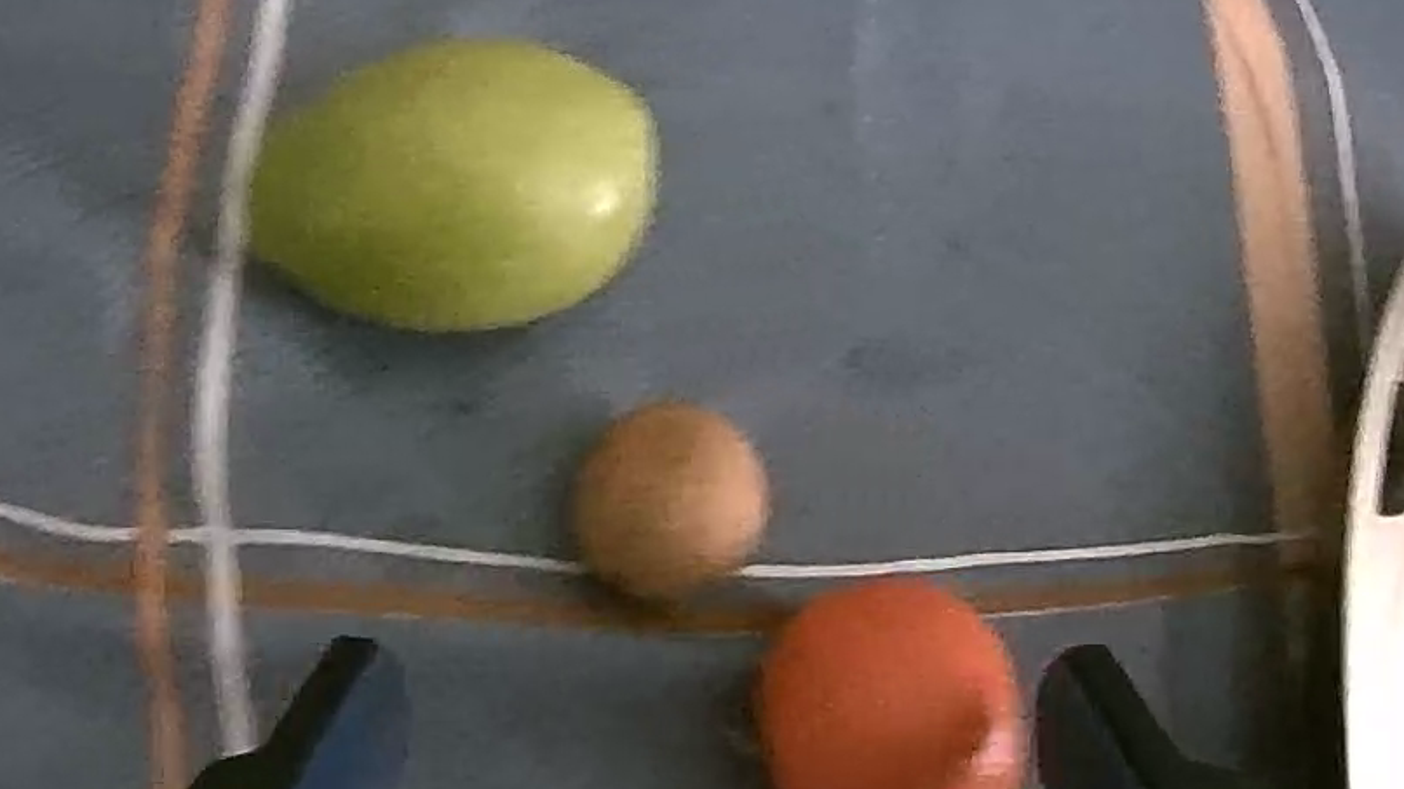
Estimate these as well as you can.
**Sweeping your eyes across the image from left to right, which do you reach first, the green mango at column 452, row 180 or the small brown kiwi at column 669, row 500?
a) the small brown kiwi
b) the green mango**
b

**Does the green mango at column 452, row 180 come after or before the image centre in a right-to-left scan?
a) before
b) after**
b

